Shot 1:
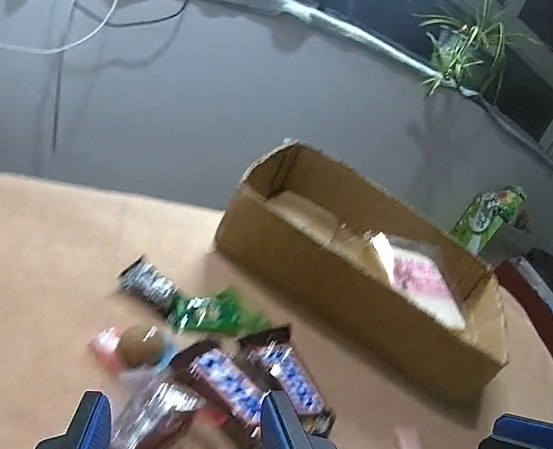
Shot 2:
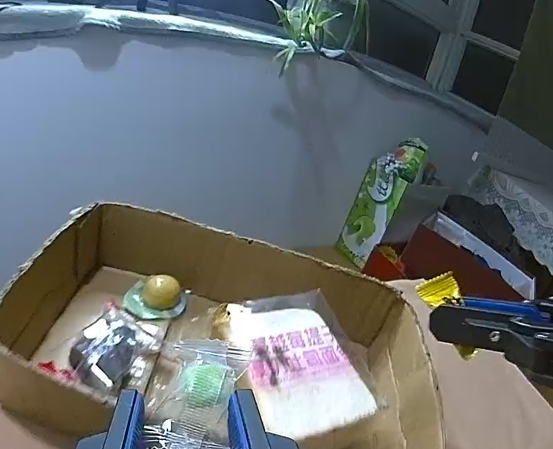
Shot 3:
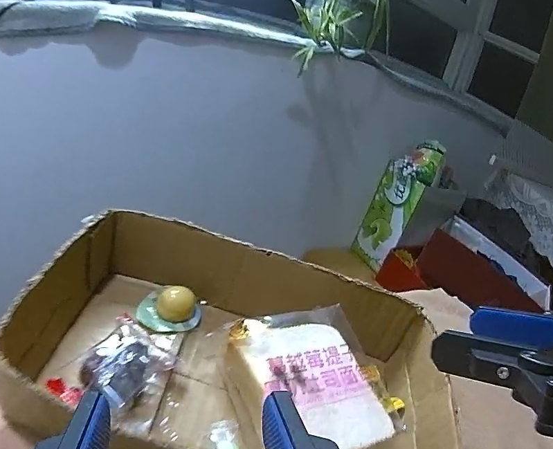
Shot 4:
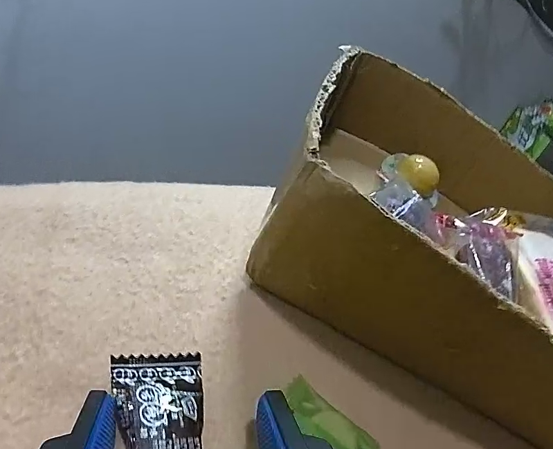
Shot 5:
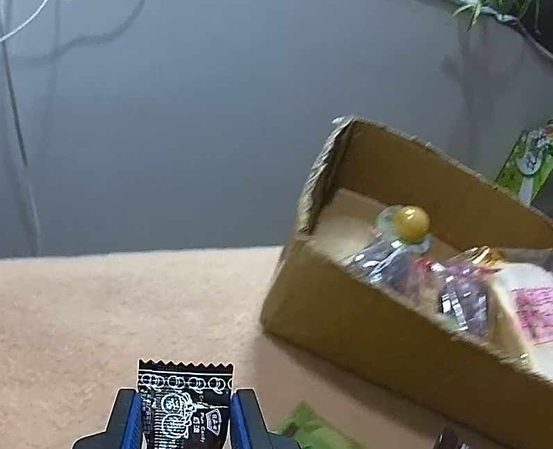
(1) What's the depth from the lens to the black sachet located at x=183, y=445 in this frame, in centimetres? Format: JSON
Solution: {"estimate_cm": 10.4}
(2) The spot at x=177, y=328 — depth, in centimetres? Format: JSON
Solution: {"estimate_cm": 19.2}
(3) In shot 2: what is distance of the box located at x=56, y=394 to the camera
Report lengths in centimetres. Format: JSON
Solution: {"estimate_cm": 16.6}
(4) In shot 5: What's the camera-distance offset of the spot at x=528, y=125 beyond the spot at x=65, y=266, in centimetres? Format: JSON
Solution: {"estimate_cm": 63.0}
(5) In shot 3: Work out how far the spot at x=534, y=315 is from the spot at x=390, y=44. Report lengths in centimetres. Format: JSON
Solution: {"estimate_cm": 176.7}
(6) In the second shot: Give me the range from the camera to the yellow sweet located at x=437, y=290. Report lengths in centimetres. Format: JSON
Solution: {"estimate_cm": 22.1}
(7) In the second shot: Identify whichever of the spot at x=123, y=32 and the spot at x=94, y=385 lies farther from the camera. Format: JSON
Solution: {"estimate": "spot at x=123, y=32"}
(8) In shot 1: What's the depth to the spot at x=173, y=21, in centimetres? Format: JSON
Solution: {"estimate_cm": 62.7}
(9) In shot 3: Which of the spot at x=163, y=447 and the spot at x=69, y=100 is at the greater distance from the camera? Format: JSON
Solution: {"estimate": "spot at x=69, y=100"}
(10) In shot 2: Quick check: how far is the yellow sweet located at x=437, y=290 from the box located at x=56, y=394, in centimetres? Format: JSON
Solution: {"estimate_cm": 20.3}
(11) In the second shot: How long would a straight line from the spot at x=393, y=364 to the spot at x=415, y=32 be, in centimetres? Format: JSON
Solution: {"estimate_cm": 194.2}
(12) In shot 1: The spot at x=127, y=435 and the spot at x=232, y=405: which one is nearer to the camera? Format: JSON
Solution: {"estimate": "spot at x=127, y=435"}
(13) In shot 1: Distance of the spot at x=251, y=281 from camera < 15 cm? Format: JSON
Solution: {"estimate": false}
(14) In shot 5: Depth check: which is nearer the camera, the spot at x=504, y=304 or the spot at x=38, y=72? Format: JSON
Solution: {"estimate": "spot at x=504, y=304"}
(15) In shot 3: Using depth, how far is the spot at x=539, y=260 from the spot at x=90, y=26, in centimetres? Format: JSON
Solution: {"estimate_cm": 119.3}
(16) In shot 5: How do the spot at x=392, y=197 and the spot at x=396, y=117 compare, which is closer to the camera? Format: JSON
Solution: {"estimate": "spot at x=392, y=197"}
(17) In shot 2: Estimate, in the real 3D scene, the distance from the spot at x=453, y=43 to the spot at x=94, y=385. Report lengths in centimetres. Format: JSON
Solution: {"estimate_cm": 224.4}
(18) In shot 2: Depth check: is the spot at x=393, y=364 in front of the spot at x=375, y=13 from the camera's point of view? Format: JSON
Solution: {"estimate": true}
